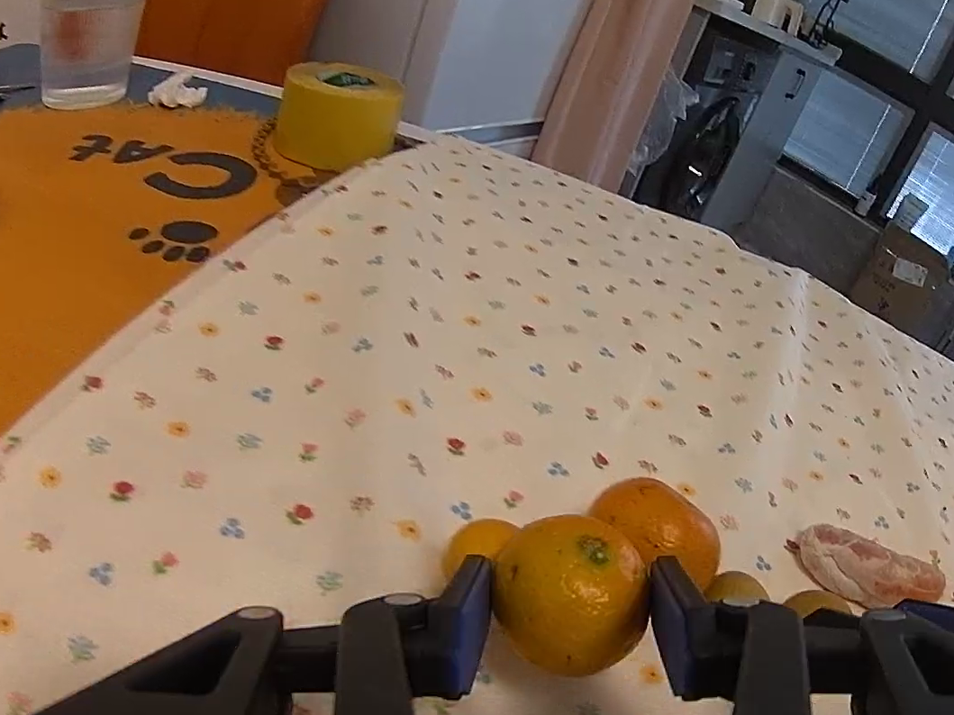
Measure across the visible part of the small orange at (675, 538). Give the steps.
Real span ≈ 4.2 cm
Edge pixels: (614, 485), (715, 573)
Span in the image = sqrt((715 - 614)^2 + (573 - 485)^2) = 134 px
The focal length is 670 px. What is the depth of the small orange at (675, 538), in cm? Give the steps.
Depth = focal length * real span / span in the image = 670 * 4.2 / 134 = 21.0 cm
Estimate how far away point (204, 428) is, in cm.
19.5
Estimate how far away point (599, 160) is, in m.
1.208
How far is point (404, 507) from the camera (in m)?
0.189
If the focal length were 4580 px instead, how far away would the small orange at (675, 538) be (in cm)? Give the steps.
Depth = focal length * real span / span in the image = 4580 * 4.2 / 134 = 143.6 cm
